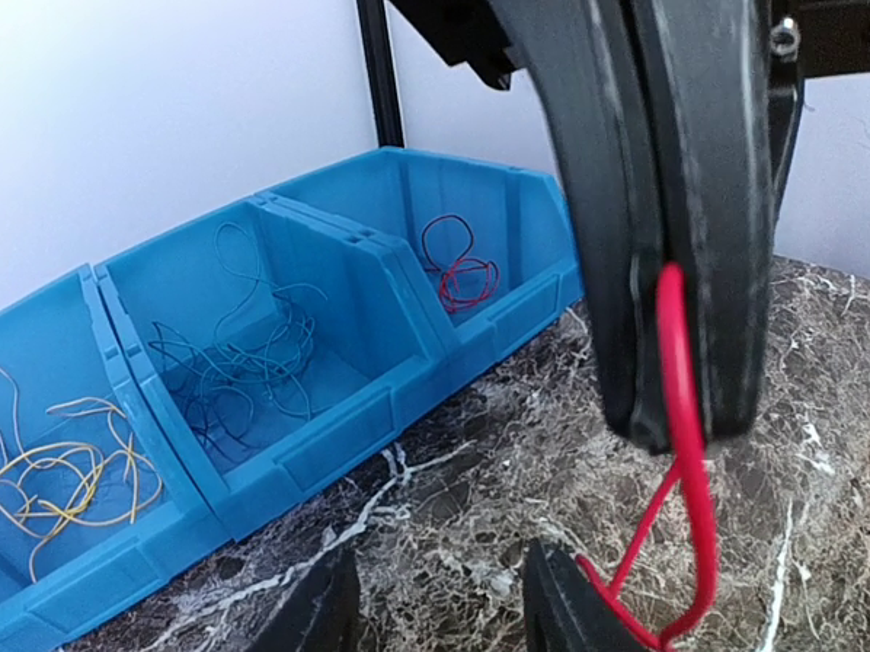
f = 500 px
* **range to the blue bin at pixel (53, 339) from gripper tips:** 370 millimetres
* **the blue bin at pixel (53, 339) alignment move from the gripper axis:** left 298 millimetres; down 64 millimetres
